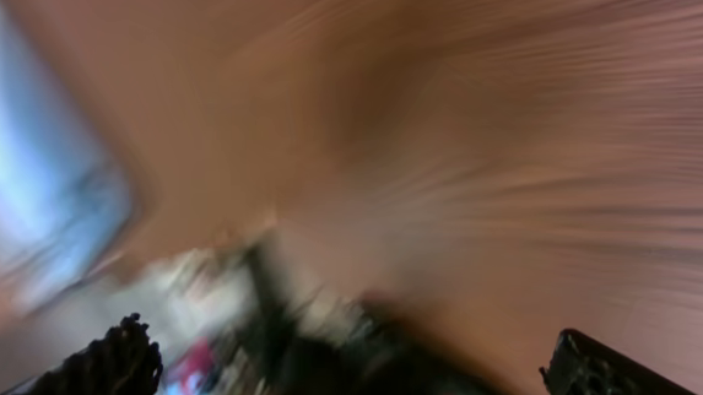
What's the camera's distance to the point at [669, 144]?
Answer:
Its depth is about 181 mm.
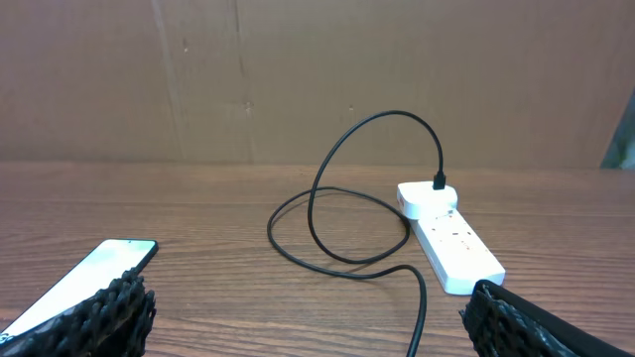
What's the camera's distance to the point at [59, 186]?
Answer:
Its depth is about 570 mm.
